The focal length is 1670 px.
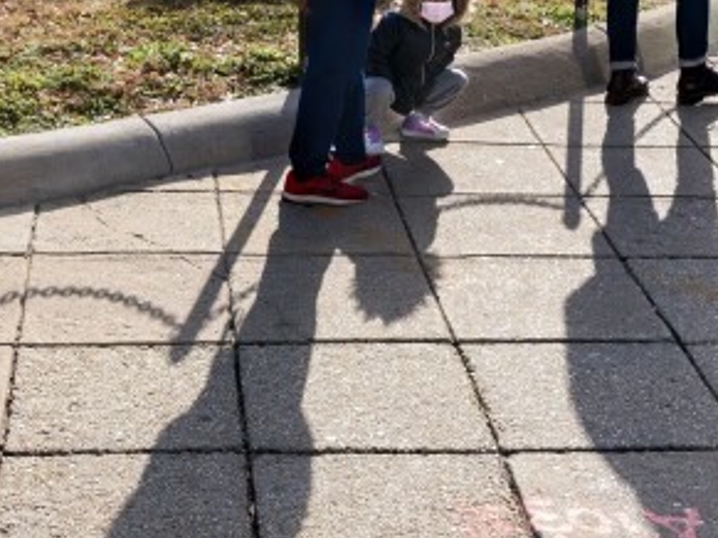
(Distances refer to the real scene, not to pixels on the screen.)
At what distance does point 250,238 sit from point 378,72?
115 centimetres

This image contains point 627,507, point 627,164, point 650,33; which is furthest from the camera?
point 650,33

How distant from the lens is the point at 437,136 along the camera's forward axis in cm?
683

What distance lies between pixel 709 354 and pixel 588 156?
1849 millimetres

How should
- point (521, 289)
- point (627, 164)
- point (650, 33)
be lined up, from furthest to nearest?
point (650, 33) > point (627, 164) > point (521, 289)

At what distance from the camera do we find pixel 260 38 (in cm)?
786

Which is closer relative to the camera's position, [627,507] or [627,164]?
[627,507]

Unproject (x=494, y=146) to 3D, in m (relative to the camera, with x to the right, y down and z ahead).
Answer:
(0.54, -0.50, 6.93)

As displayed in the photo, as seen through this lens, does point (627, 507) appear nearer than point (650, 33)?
Yes

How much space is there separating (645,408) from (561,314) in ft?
2.14

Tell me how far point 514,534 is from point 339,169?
2.38m

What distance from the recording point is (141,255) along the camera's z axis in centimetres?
564

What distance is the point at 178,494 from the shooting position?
13.6ft

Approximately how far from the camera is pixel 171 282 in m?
5.43

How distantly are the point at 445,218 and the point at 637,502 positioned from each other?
6.65 feet

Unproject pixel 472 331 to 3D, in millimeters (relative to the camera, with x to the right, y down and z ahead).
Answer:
(334, 188, 5191)

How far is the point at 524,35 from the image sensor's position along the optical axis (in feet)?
26.4

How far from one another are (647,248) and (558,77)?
1886 millimetres

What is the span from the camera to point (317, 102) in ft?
19.7

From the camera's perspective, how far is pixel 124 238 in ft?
19.0

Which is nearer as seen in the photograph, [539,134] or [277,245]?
[277,245]

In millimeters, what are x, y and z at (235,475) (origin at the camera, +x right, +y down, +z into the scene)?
(-313, 522, 4267)

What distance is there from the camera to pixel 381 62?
6648 mm
